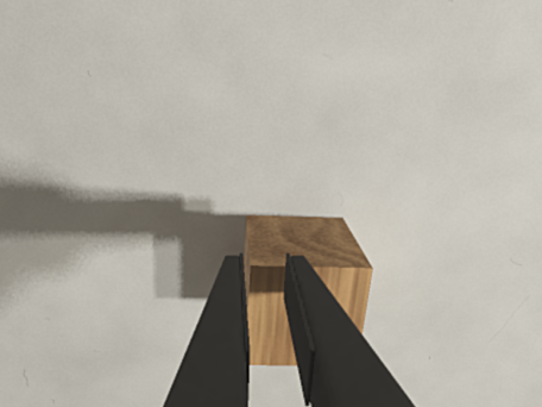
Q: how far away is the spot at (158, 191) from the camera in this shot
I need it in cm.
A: 15.7 centimetres, roughly.
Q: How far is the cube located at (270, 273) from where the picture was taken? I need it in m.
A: Around 0.132 metres.
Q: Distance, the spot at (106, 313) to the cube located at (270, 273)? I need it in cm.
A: It's about 8.3 centimetres.
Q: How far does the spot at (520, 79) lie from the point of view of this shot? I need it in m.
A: It's roughly 0.154 metres from the lens.
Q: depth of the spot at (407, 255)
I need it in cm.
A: The spot at (407, 255) sits about 17.7 centimetres away.
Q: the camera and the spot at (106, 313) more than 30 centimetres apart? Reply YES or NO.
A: NO
